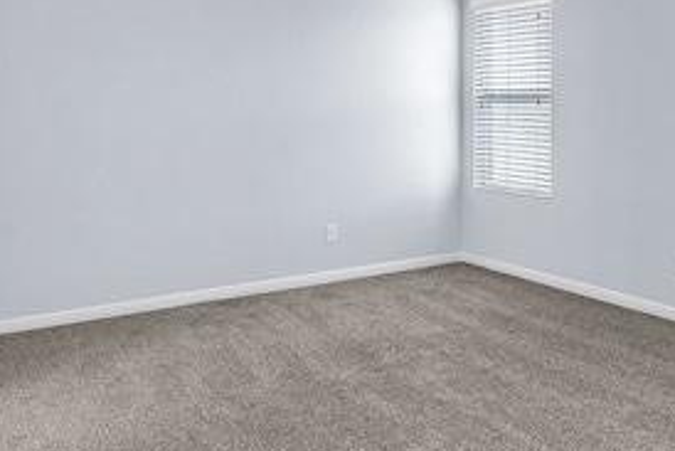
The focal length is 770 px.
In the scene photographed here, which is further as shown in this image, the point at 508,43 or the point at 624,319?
the point at 508,43

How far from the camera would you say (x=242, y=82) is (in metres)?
5.11

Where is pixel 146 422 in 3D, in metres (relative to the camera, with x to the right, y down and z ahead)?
(-0.71, 0.74, 3.34)

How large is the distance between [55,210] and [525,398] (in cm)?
288

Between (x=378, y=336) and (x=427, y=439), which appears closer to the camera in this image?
(x=427, y=439)

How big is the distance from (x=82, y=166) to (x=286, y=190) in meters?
1.25

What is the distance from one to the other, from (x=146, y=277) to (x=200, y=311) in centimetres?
40

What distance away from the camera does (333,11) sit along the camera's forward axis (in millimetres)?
5313

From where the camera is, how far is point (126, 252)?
495 cm

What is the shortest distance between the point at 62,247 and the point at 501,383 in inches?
105

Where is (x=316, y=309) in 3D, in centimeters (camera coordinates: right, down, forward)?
(-10, 49, 488)

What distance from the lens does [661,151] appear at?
167 inches

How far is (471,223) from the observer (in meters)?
5.92

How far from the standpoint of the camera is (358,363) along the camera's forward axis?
12.7 feet

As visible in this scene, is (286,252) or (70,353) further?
(286,252)

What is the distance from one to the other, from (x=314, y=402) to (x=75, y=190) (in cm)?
215

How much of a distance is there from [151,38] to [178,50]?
171 millimetres

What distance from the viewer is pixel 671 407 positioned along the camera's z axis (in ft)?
10.2

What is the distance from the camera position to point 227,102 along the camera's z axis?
509 centimetres

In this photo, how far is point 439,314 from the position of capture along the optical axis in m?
4.63

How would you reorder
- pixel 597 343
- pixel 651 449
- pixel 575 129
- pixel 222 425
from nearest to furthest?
pixel 651 449
pixel 222 425
pixel 597 343
pixel 575 129

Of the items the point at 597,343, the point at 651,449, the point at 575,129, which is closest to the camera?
the point at 651,449

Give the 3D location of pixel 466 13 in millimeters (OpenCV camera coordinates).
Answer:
(991, -1634, 5742)
